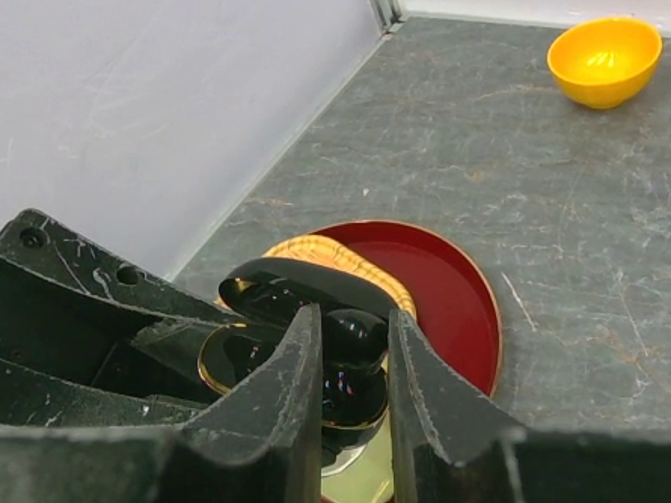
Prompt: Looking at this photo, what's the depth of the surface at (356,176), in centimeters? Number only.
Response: 69.8

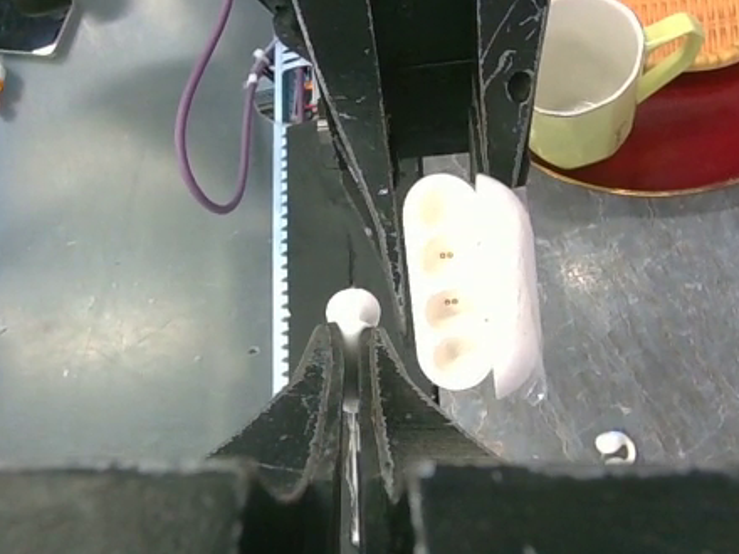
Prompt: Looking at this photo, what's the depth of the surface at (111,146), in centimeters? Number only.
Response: 63.4

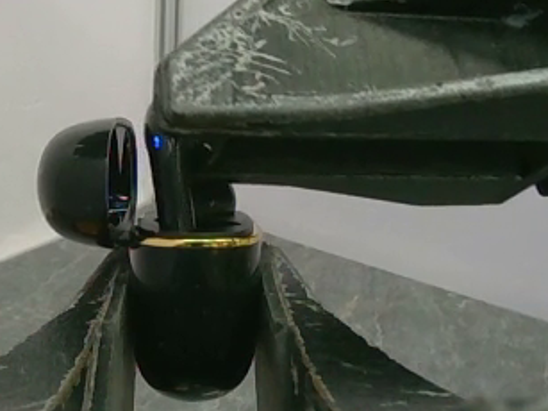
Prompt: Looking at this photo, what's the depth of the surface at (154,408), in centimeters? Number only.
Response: 59.2

